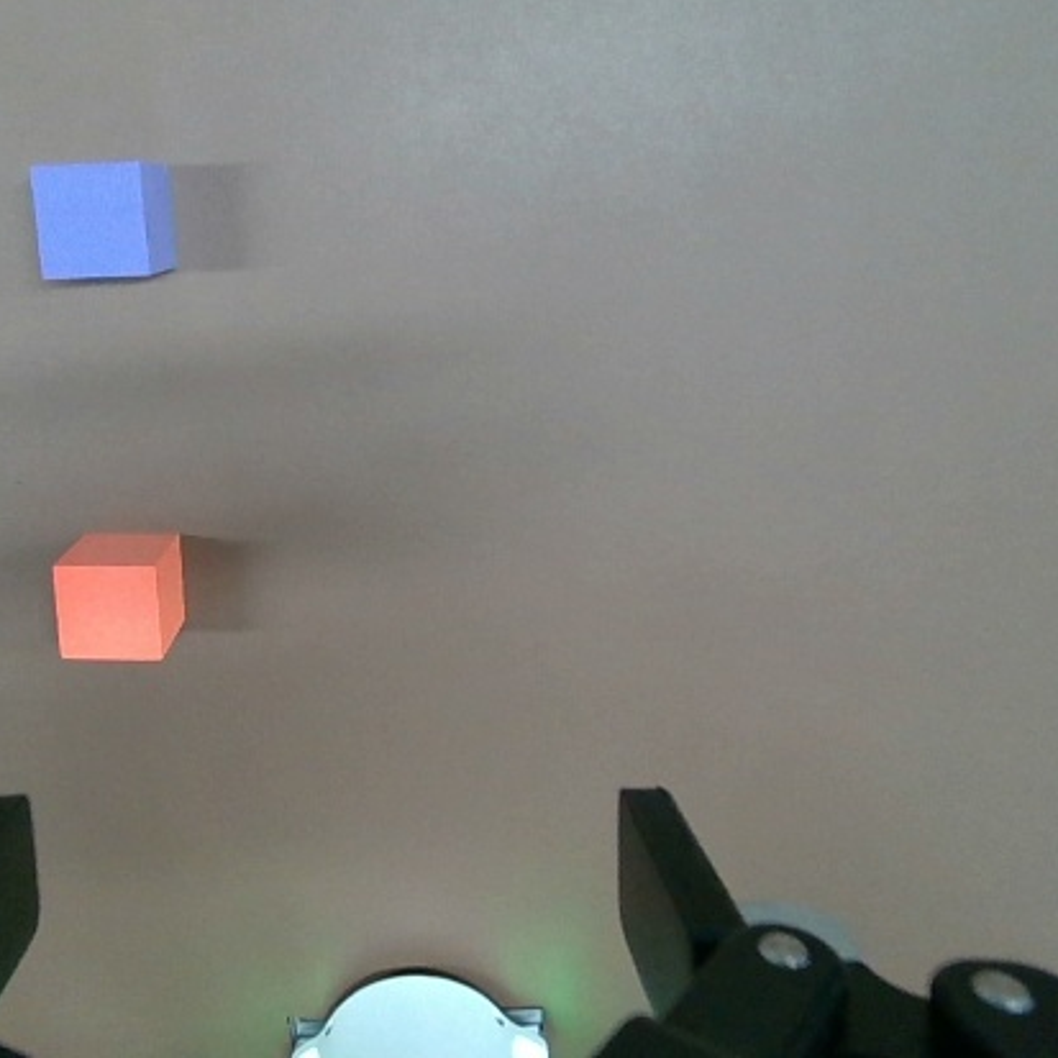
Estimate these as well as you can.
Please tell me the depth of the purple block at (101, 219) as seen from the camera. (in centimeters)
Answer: The distance between the lens and the purple block at (101, 219) is 52.5 centimeters.
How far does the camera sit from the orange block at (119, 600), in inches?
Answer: The orange block at (119, 600) appears at a camera distance of 23.0 inches.
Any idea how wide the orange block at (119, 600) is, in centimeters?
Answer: Edge to edge, the orange block at (119, 600) spans 7.8 centimeters.
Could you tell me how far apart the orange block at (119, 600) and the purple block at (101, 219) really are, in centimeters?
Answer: Taking depth into account, the orange block at (119, 600) and the purple block at (101, 219) are 22.0 centimeters apart.
